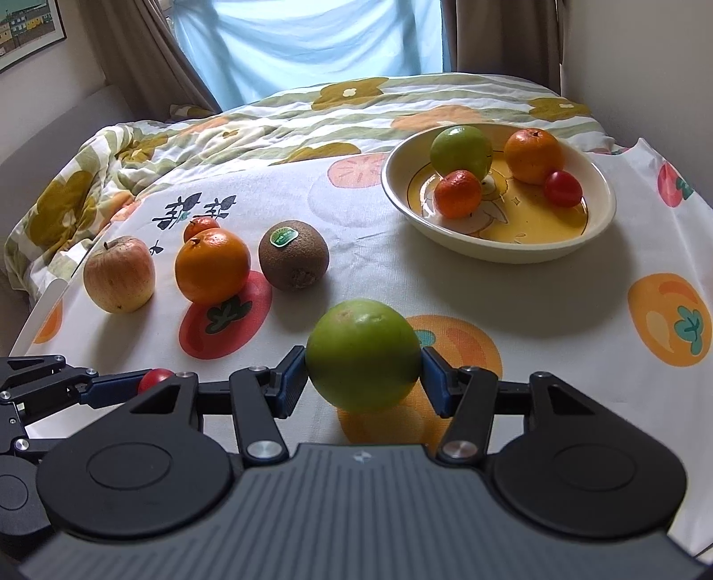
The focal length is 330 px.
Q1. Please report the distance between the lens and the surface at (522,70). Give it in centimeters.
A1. around 114.4cm

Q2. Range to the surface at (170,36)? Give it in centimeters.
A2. around 113.9cm

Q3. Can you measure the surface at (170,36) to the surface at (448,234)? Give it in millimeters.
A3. around 1806mm

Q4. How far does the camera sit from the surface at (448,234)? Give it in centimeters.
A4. around 20.1cm

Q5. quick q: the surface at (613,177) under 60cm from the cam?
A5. yes

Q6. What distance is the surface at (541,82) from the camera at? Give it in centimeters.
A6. around 114.4cm

